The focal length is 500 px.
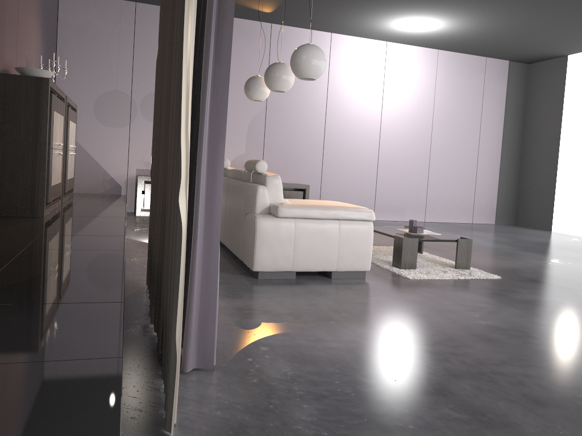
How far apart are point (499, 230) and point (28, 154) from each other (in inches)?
275

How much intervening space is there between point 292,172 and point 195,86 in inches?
228

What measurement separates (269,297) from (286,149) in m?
5.03

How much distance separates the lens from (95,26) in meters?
7.00

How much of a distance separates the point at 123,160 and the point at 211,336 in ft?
19.0

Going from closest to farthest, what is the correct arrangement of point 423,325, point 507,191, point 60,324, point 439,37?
point 60,324 → point 423,325 → point 439,37 → point 507,191

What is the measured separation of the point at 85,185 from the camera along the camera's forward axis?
710 centimetres

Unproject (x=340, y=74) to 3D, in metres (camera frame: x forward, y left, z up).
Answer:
(8.17, -0.81, 1.93)

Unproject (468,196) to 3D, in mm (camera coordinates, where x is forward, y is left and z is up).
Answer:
(9092, -3208, -64)

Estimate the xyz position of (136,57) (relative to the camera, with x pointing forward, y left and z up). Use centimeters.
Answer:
(719, 220, 195)

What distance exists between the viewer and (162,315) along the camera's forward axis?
6.81 feet

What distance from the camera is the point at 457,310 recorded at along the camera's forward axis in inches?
122

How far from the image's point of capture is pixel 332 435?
1.55 metres

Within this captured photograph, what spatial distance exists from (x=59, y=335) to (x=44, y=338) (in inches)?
1.6

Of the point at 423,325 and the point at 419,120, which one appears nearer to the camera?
the point at 423,325

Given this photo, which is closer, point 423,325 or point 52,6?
point 423,325

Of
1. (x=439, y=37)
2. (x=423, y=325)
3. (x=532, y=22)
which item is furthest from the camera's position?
(x=439, y=37)

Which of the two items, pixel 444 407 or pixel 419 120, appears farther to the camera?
pixel 419 120

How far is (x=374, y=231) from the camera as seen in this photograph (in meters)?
4.78

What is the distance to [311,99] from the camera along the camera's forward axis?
8042mm

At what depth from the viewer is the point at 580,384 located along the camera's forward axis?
81.8 inches

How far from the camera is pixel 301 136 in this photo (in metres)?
8.03

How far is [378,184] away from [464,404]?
6.80m
